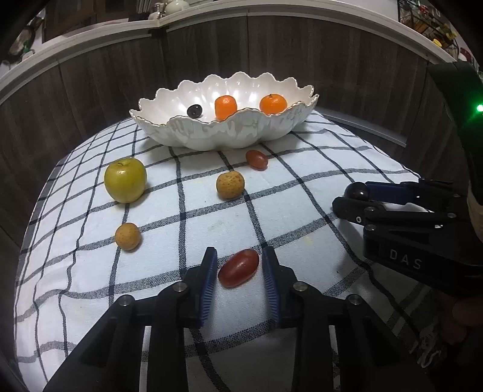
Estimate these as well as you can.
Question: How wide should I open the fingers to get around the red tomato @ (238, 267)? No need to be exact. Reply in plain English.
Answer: I'd say 18 mm.

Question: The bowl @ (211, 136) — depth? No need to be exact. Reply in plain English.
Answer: That's 177 mm.

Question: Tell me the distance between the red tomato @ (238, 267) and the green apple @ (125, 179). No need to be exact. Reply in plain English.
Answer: Estimated: 130 mm.

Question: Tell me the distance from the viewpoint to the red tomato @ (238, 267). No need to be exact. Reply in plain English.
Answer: 110 mm or so.

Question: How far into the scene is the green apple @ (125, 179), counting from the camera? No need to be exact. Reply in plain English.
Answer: I'd say 150 mm.

